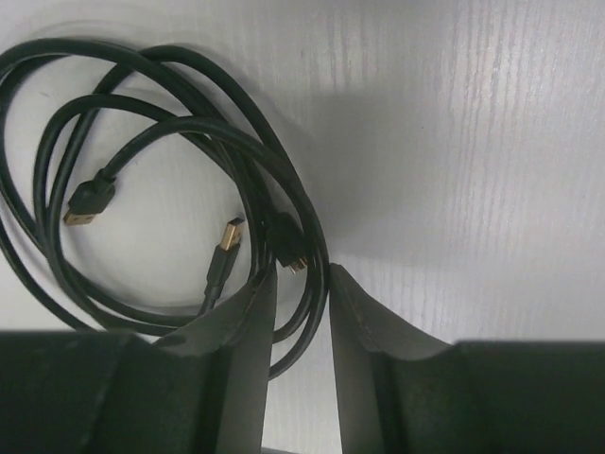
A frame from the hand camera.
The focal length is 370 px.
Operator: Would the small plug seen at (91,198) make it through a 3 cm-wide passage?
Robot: Yes
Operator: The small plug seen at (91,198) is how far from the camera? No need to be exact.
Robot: Maybe 16 cm.
